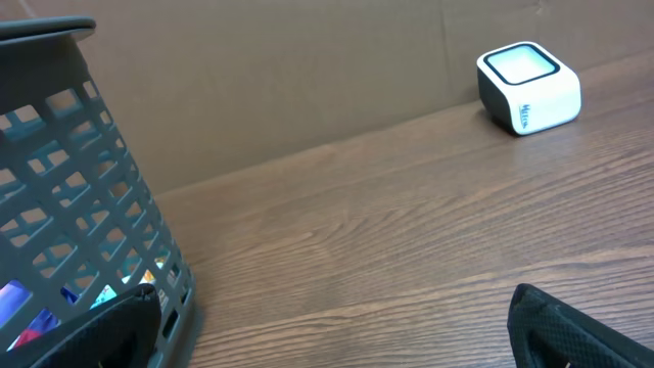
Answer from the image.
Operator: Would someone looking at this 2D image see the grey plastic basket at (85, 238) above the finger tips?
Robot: yes
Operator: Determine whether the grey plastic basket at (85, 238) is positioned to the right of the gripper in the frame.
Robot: no
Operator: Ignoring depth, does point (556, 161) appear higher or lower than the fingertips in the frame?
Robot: higher
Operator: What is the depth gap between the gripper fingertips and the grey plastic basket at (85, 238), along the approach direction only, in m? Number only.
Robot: 0.100
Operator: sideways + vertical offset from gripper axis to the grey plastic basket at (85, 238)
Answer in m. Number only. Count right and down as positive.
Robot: -0.152, 0.049
